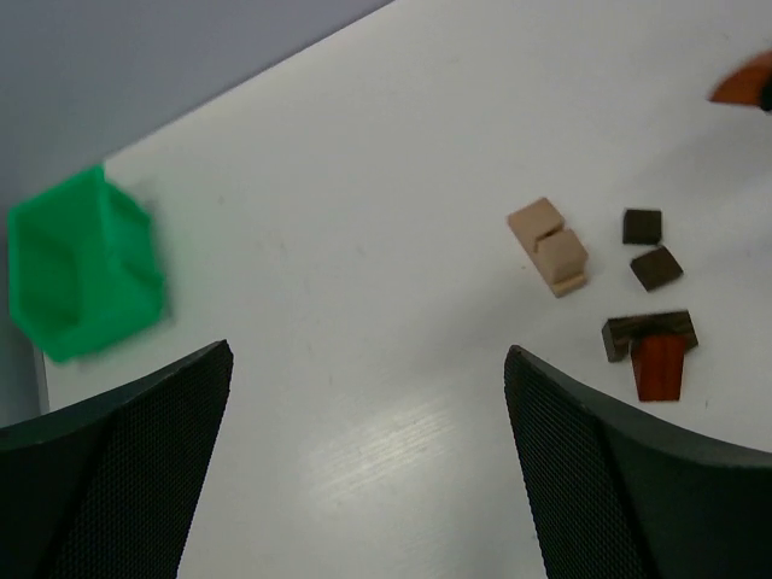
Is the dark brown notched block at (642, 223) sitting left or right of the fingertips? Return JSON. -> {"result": "right"}
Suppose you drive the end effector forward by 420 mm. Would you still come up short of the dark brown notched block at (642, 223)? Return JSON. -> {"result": false}
